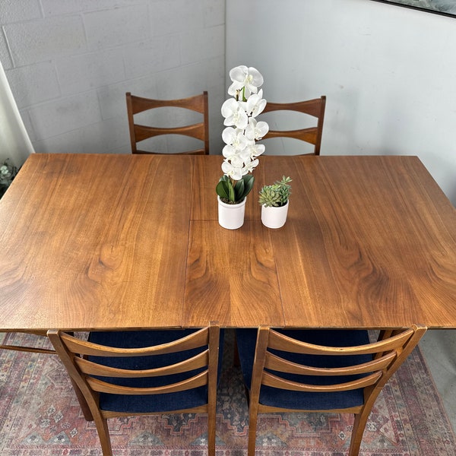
how long is the thing, the chair backrest at pixel (349, 373)
Report lengths in m. No need to be exact.
=> The maximum extent of the chair backrest at pixel (349, 373) is roughly 0.5 metres.
I'm curious how long the chair back slat at pixel (137, 352) is. Report lengths in m. No need to be exact.
=> The actual length of the chair back slat at pixel (137, 352) is close to 0.4 metres.
